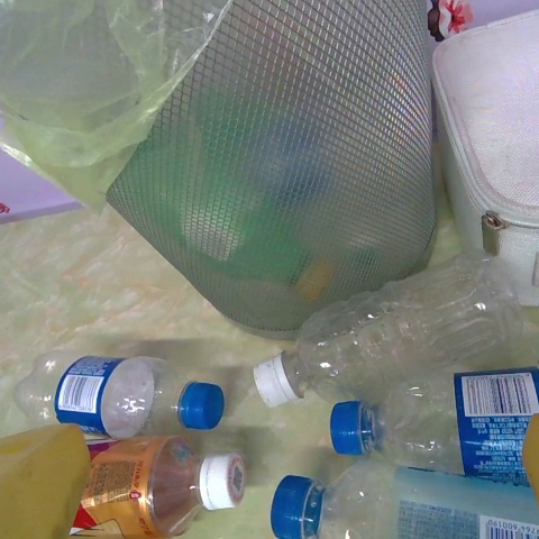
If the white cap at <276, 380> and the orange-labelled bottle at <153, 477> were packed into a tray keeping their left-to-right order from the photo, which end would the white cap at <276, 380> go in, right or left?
right
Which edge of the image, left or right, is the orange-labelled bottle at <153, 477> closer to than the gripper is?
left
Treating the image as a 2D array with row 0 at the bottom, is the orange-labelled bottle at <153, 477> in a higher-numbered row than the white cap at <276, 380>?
no
